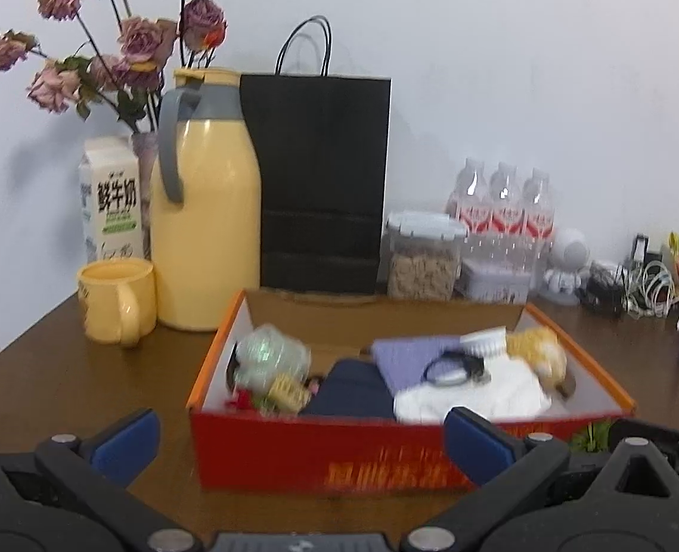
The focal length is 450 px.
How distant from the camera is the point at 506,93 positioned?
0.689 metres

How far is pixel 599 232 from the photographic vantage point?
770 mm

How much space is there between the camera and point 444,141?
0.713 metres

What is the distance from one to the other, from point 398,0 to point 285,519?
2.417 feet

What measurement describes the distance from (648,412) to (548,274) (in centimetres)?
39.6

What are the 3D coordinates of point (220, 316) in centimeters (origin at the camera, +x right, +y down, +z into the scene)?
(-14.2, 4.8, 51.9)

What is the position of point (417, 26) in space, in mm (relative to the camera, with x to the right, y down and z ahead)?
(137, -415, 651)

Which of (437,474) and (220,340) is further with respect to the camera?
(220,340)

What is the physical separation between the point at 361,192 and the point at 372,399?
14.36 inches

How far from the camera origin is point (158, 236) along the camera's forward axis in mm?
494

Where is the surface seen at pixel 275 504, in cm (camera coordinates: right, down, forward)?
(-4.1, 15.2, 26.8)

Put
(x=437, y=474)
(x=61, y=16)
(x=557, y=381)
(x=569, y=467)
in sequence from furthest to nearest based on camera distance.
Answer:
(x=61, y=16) > (x=557, y=381) > (x=437, y=474) > (x=569, y=467)

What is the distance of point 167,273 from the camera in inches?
19.65

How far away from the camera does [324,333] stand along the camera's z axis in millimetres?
482

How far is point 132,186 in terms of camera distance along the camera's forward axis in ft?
1.845

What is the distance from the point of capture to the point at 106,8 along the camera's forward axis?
0.605m

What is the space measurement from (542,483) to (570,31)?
2.804 feet

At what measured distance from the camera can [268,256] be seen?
64.4cm

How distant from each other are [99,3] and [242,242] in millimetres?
552

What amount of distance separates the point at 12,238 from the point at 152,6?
1.726ft

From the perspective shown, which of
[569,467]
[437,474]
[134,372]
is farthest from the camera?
[134,372]

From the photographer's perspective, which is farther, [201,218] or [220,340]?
[201,218]

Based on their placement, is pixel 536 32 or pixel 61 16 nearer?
pixel 61 16
